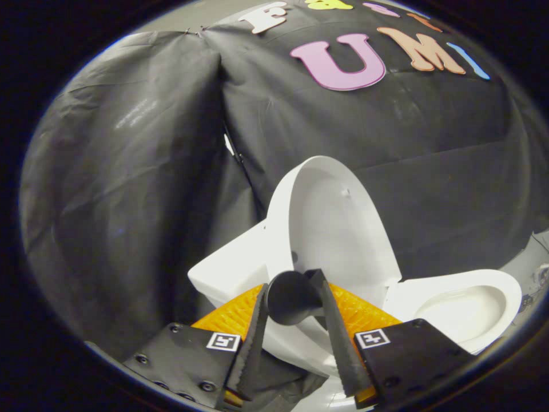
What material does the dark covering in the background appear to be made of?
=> Black fabric
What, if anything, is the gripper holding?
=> A dark, round-ended object
Checking: how far is the point at column 218, row 329 from my camera right now, in m? Answer in JSON.
=> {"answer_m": 0.074}
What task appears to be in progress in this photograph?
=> Possibly cleaning or plunging a toilet
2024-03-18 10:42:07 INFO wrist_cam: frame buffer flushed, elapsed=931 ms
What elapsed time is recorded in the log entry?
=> 931 ms
What is the depth value of the round black handle at column 293, row 300, in m? Answer in JSON.
=> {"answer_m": 0.113}
What's the straight distance from the round black handle at column 293, row 300 over to the point at column 218, row 329, in m? Answer in JSON.
=> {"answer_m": 0.058}
